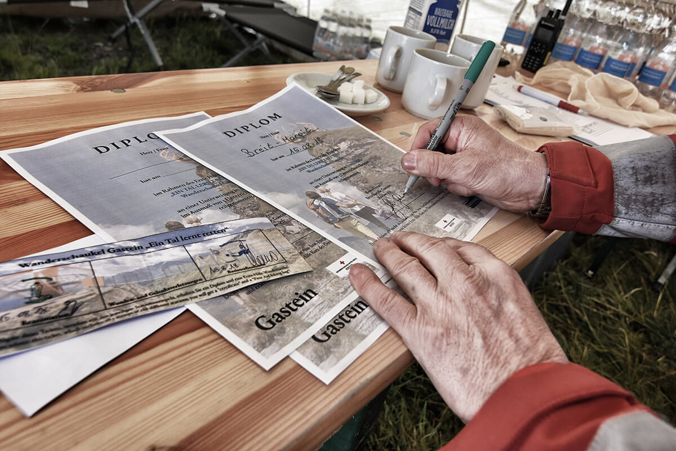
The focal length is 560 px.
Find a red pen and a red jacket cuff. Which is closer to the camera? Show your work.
Red pen: pixel (548, 99), depth ≈ 99.2 cm
Red jacket cuff: pixel (578, 187), depth ≈ 62.1 cm
Compare the depths: 62.1 < 99.2
Closer to the camera: red jacket cuff
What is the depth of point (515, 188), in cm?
61.4
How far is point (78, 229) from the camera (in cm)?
48.9
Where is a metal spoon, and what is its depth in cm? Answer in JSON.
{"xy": [335, 85], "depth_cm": 78.8}
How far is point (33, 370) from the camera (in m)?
0.398
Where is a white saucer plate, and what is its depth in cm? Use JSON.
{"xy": [343, 107], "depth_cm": 73.4}
